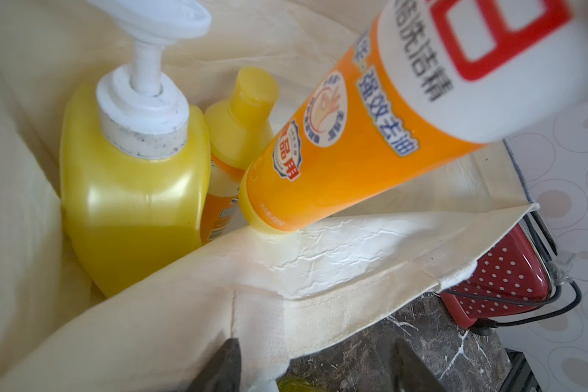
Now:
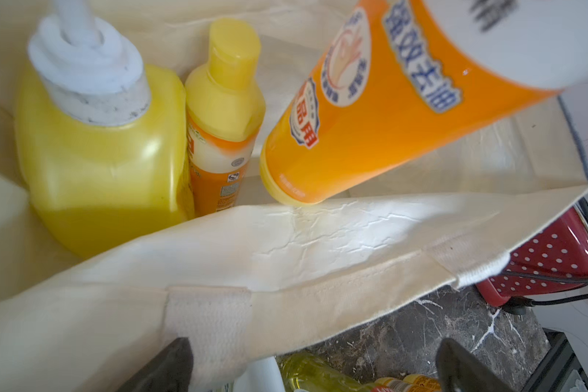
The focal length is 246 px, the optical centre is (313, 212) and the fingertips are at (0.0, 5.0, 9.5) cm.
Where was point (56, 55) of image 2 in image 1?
[125, 101]
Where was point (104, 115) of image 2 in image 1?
[152, 150]
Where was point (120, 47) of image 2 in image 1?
[174, 95]
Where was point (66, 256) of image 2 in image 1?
[77, 271]
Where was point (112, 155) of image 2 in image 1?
[150, 183]
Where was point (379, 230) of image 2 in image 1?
[372, 244]
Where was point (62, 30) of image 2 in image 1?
[131, 80]
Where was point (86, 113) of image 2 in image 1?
[137, 148]
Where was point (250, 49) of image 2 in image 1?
[270, 95]
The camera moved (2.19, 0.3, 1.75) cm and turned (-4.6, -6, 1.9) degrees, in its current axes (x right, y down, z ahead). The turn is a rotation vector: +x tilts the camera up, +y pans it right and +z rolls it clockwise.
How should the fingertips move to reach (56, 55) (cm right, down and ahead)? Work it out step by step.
In image 1: (125, 101)
Lens distortion: small
Corrected for the turn = (125, 101) rotated by (4.6, 6, -1.9) degrees = (153, 91)
Disparity in x = 153 - 56 = 97 px
Pixels from centre = 153 - 313 = -160 px
Depth = (focal length * move right - pixels from centre * move ahead) / disparity = (246 * 2.19 - (-160) * 1.75) / 97 = (538.74 - (-280)) / 97 = 818.74 / 97 = 8.4 cm
Right of the camera: about -8.8 cm
Down from the camera: about -5.1 cm
Offset = (right, down, depth) - fingertips = (-8.8, -5.1, 8.4) - (0.0, 5.0, 9.5) = (-8.8, -10.1, -1.1) cm
If I closed now, would that point be between the fingertips? no
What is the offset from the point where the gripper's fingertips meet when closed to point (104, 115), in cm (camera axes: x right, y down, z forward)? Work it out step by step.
In image 1: (152, 150)
Lens distortion: small
Corrected for the turn = (152, 150) rotated by (4.6, 6, -1.9) degrees = (181, 138)
Disparity in x = 181 - 104 = 77 px
Pixels from centre = 181 - 313 = -132 px
Depth = (focal length * move right - pixels from centre * move ahead) / disparity = (246 * 2.19 - (-132) * 1.75) / 77 = (538.74 - (-231)) / 77 = 769.74 / 77 = 10.0 cm
Right of the camera: about -8.5 cm
Down from the camera: about -3.7 cm
Offset = (right, down, depth) - fingertips = (-8.5, -3.7, 10.0) - (0.0, 5.0, 9.5) = (-8.5, -8.7, 0.5) cm
If I closed now, would that point be between the fingertips? no
